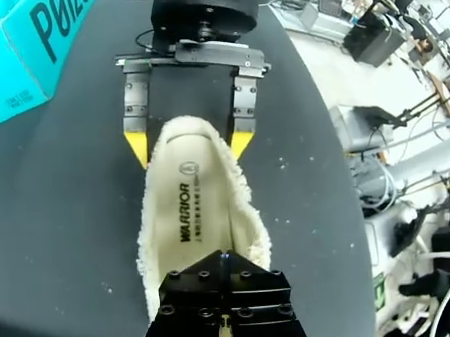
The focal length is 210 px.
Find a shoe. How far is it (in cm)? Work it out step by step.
Position in the image: (199, 203)
Opposite edges: (140, 228), (247, 185)
Size in the image = sqrt((247 - 140)^2 + (228 - 185)^2) = 115 px
Real size ≈ 9.1 cm
Depth = focal length * real size / size in the image = 210 * 9.1 / 115 = 16.6 cm
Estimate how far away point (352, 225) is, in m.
0.238
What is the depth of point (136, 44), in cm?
25.4
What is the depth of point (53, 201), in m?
0.179
